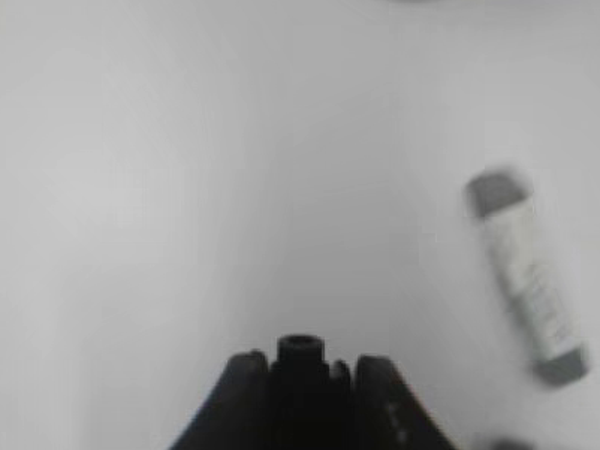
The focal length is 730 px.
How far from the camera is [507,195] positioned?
0.740 feet

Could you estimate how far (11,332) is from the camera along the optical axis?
0.700 ft

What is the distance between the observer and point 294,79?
22.5cm

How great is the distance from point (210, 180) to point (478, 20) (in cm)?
9.8

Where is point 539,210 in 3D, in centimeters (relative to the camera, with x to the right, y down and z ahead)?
(7.5, -0.5, 23.1)

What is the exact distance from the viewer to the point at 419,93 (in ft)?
0.75

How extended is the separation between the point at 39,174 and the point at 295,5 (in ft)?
0.30

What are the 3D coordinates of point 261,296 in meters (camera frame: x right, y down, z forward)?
(-0.012, 0.022, 0.221)

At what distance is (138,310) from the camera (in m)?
0.22

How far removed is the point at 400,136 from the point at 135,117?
0.08 metres

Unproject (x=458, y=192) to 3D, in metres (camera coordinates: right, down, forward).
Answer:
(0.049, -0.010, 0.229)

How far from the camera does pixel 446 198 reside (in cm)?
22.8

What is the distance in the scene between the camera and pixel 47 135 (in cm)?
21.7

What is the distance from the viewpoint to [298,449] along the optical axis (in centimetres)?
12.1

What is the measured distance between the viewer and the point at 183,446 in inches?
3.52

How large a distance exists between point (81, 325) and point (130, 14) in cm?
9.4

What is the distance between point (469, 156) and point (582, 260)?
48mm

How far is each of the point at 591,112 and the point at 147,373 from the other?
15.9 cm
